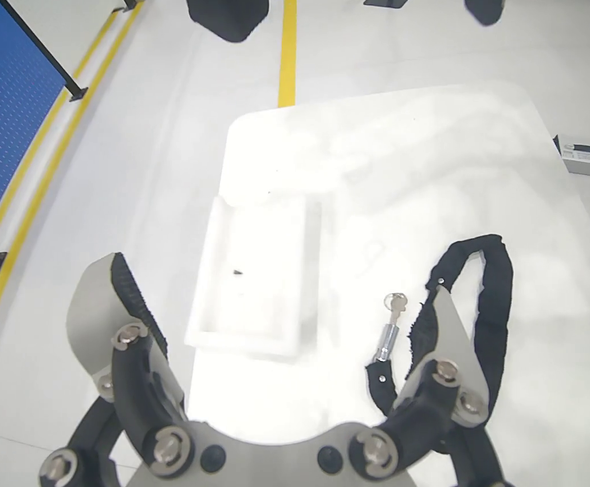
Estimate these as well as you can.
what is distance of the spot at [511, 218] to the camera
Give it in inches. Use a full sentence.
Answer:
From the viewpoint of this photo, the spot at [511, 218] is 16.8 inches away.
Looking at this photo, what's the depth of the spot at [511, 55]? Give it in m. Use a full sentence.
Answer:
In camera coordinates, the spot at [511, 55] has a depth of 1.538 meters.
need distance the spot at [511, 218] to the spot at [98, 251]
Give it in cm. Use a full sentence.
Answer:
The Euclidean distance from the spot at [511, 218] to the spot at [98, 251] measures 160.6 centimeters.
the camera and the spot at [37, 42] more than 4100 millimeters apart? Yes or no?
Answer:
No
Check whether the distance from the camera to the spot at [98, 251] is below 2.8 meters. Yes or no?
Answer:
Yes
